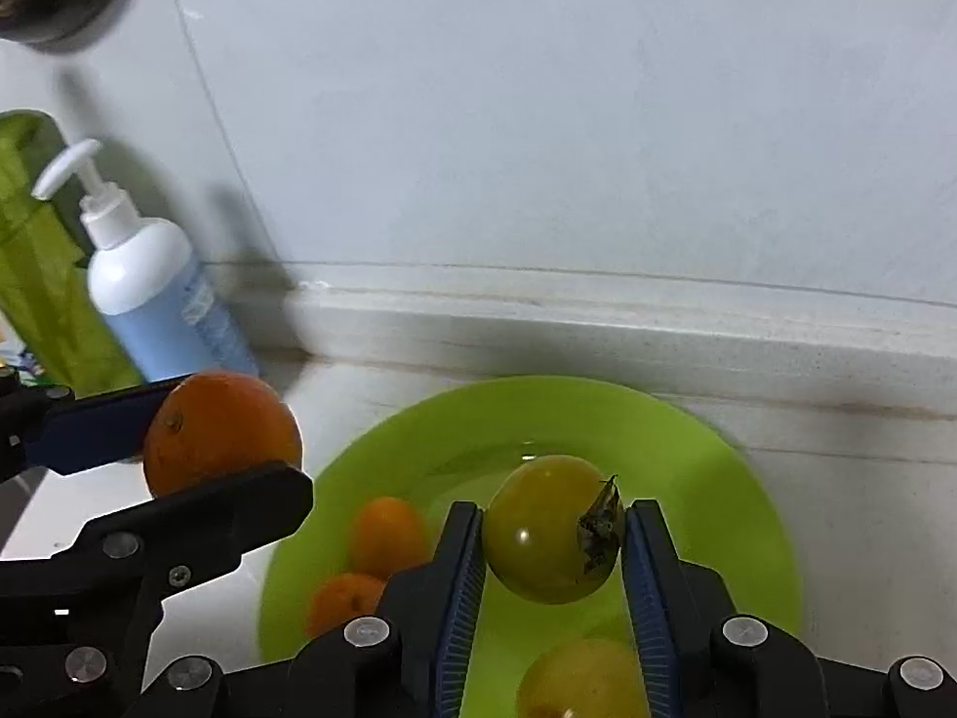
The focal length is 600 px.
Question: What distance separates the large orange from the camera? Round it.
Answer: 12cm

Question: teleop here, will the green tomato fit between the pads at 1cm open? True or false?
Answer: false

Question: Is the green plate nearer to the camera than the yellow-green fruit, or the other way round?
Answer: the yellow-green fruit

